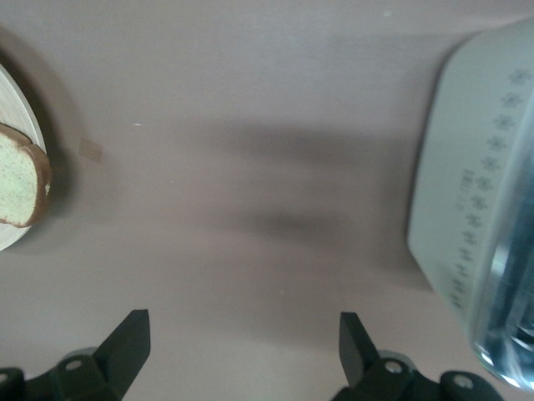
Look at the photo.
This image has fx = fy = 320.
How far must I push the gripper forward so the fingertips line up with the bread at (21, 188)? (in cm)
~22 cm
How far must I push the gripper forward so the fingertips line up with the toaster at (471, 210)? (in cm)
~7 cm
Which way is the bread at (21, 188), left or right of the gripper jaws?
left
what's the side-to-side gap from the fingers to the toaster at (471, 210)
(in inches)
6 in to the right
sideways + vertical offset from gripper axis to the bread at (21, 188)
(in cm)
27 cm to the left, 5 cm up
